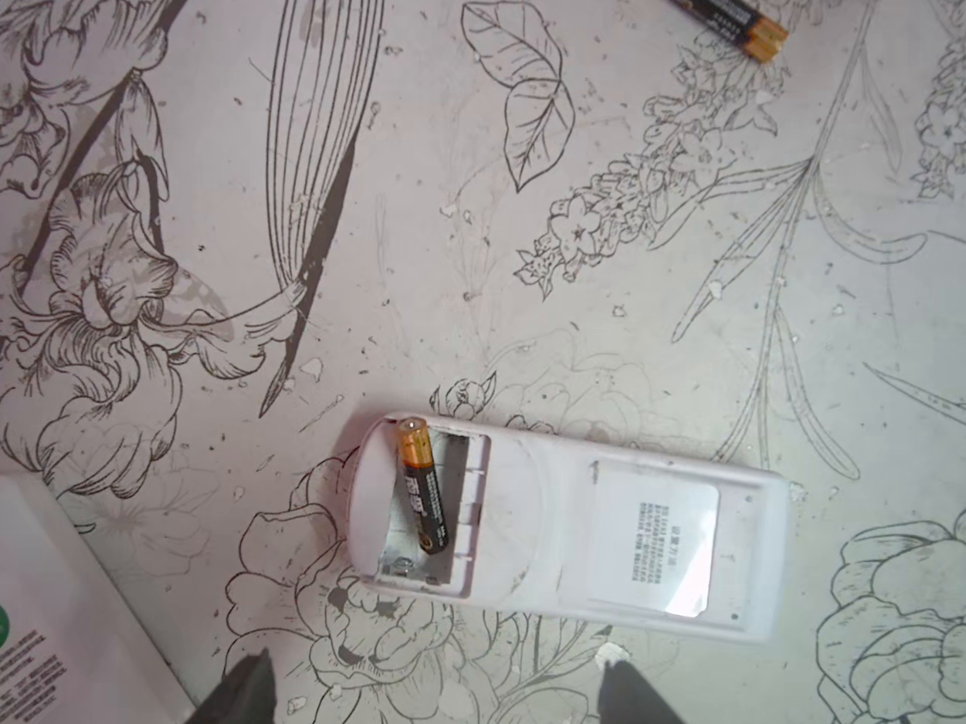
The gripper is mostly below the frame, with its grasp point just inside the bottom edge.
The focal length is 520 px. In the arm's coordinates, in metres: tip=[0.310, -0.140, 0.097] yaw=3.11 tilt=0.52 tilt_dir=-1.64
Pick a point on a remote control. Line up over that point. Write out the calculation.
Remote control: pixel (572, 527)
Spot straight below the gripper: (424, 573)
Gap right in the image ≈ 0.049 m
Gap up in the image ≈ 0.015 m
Image right, in the arm's axes = (cos(yaw), sin(yaw)) = (cos(3.11), sin(3.11)) = (-1.000, 0.032)
Image up, in the arm's axes = (-sin(yaw), cos(yaw)) = (-0.032, -1.000)
Move = gap right × image right + gap up × image up = 0.049 × (-1.000, 0.032) + 0.015 × (-0.032, -1.000) = (-0.049, -0.013) m
Target = tip + move = (0.310, -0.140) + (-0.049, -0.013) = (0.261, -0.153) m
Distance to move = √((-0.049)² + (-0.013)²) = 0.051 m
Already lined up (within 0.02 m)? 0.051 ≥ 0.02, so no
